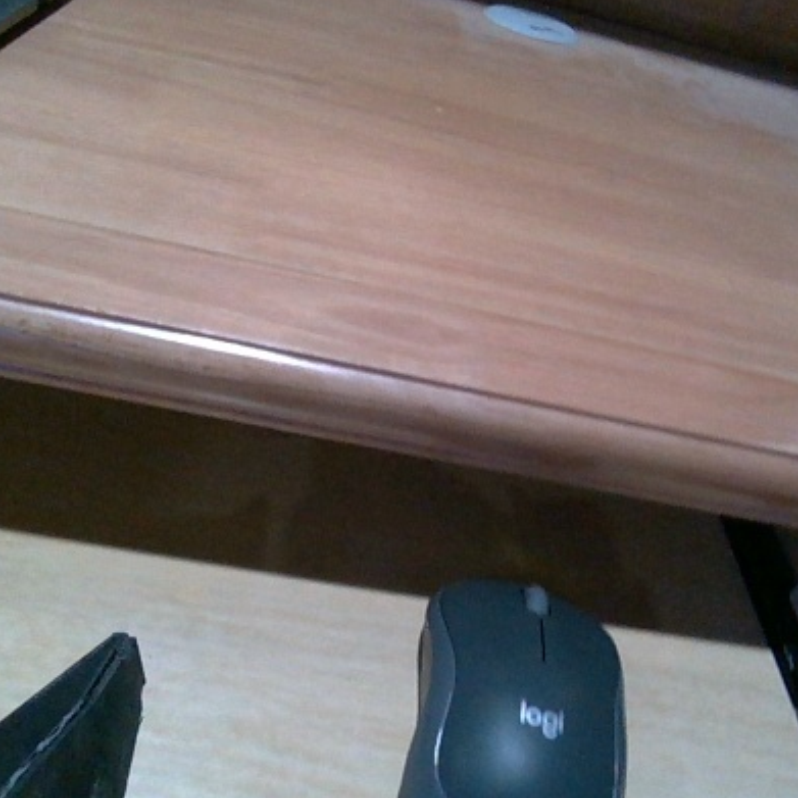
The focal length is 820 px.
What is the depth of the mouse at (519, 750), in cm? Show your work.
Physical span ≈ 5.3 cm
Edges: (414, 736), (626, 766)
Span in the image = sqrt((626 - 414)^2 + (766 - 736)^2) = 214 px
Depth = focal length * physical span / span in the image = 820 * 5.3 / 214 = 20.3 cm
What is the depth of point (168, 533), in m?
0.26
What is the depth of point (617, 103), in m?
0.48
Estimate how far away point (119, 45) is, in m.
0.36
